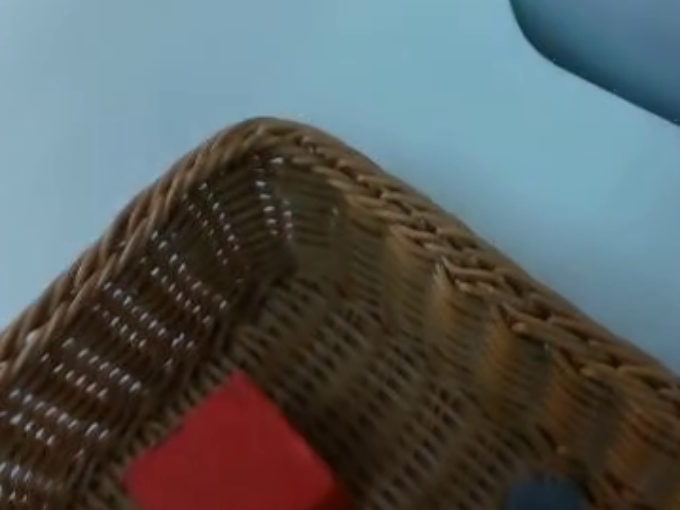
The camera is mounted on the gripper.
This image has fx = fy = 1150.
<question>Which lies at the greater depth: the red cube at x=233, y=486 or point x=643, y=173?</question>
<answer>Point x=643, y=173.</answer>
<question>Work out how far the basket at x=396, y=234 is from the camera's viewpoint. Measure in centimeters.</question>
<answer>~38.2 cm.</answer>
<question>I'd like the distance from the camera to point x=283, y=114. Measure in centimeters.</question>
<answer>~47.5 cm.</answer>
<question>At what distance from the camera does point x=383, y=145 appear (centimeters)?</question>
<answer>~46.0 cm.</answer>
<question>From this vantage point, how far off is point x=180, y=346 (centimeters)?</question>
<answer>~42.1 cm.</answer>
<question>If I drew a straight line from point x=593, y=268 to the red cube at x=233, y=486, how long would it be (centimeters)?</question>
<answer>~15.9 cm.</answer>
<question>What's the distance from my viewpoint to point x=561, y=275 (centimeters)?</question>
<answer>~42.4 cm.</answer>
